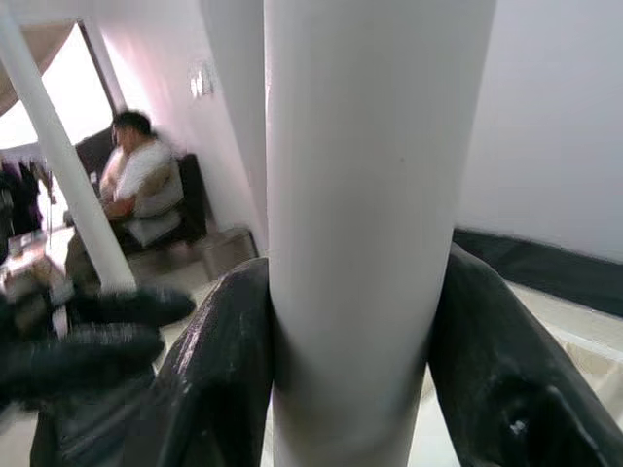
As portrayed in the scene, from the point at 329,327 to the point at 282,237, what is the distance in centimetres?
1.7

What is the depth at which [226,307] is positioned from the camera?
6.8 centimetres

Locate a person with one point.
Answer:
(135,184)

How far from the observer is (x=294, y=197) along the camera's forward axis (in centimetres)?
6.4

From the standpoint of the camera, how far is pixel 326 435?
7.6 centimetres

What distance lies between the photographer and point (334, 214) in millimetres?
61

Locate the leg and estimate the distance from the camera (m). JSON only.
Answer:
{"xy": [360, 195], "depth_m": 0.060}

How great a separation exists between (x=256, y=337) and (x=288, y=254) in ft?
0.048

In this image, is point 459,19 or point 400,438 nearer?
point 459,19

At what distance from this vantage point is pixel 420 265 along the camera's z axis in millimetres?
65

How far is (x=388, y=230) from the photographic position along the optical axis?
6.1 cm

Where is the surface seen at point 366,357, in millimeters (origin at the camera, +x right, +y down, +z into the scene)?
(9, 22, 68)

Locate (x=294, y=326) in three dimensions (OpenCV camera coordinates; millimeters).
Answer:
(-3, 17, 70)

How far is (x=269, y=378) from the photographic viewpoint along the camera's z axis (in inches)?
2.84

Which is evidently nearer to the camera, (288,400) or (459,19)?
(459,19)

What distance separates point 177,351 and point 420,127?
0.051 meters

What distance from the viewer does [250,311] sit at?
68 millimetres

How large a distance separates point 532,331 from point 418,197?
2.7cm
